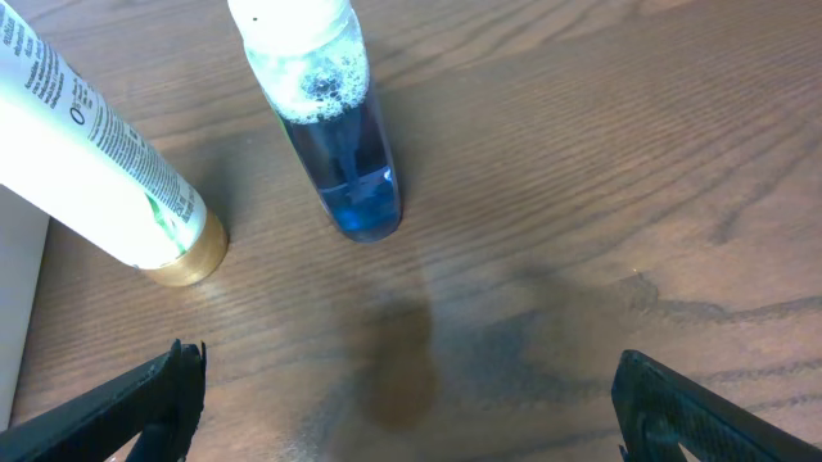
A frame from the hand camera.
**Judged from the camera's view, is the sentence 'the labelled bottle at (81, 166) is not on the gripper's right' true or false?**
true

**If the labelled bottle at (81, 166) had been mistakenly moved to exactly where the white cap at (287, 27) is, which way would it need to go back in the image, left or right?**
left

